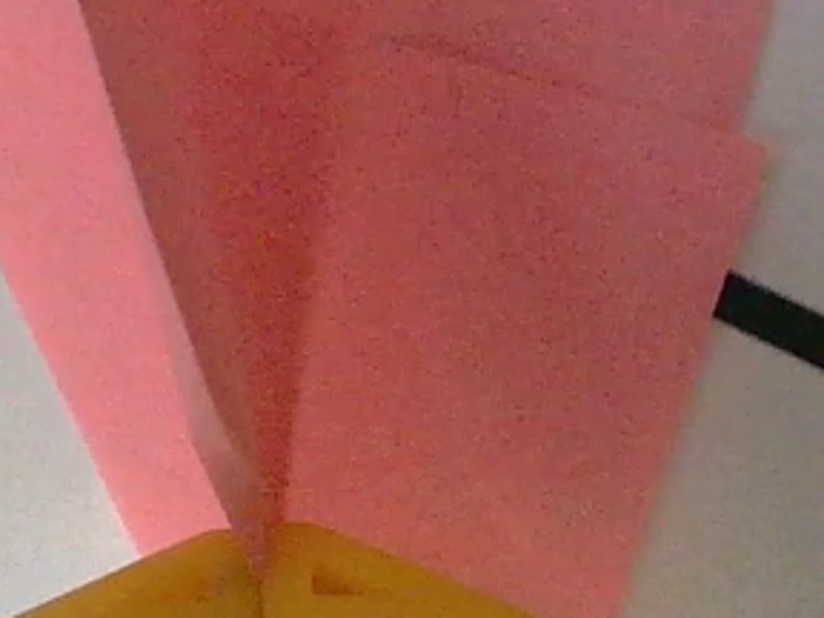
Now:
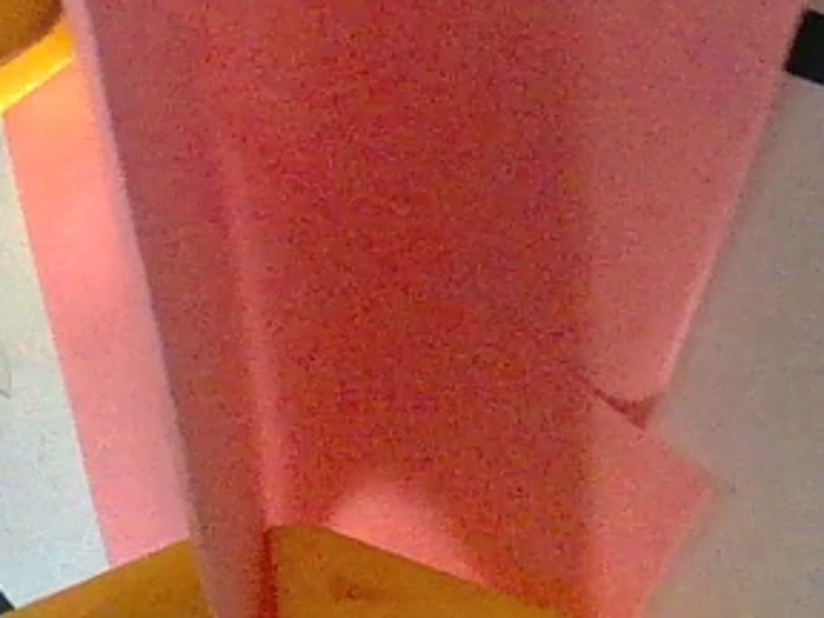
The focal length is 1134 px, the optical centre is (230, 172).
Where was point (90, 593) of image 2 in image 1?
on the gripper
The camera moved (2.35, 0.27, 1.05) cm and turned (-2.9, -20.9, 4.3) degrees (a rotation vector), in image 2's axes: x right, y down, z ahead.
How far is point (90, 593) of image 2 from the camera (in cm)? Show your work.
Same point in image 1: it moves with the camera, so can't triangulate
Estimated depth ≈ 7.9 cm
